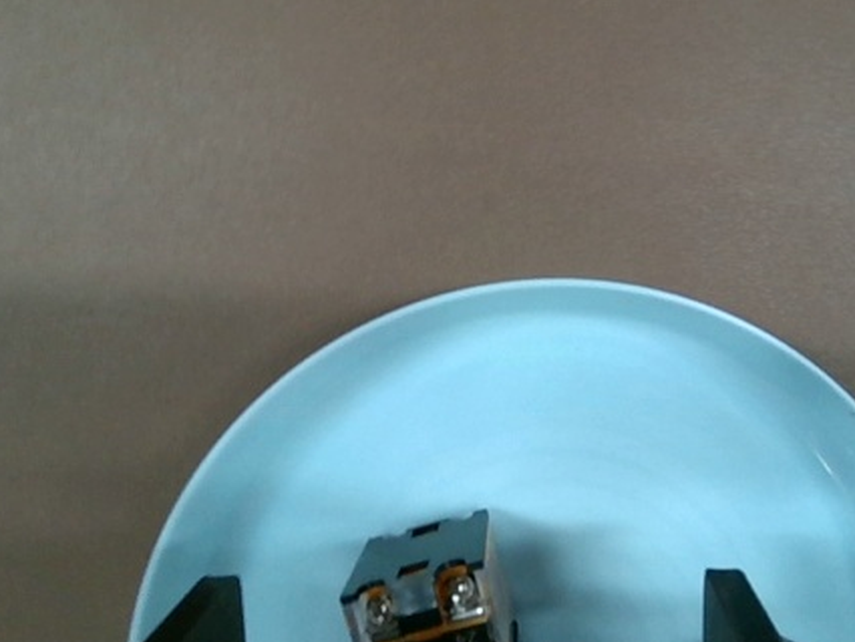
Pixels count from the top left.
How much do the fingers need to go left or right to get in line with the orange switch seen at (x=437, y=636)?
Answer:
Left by 7mm.
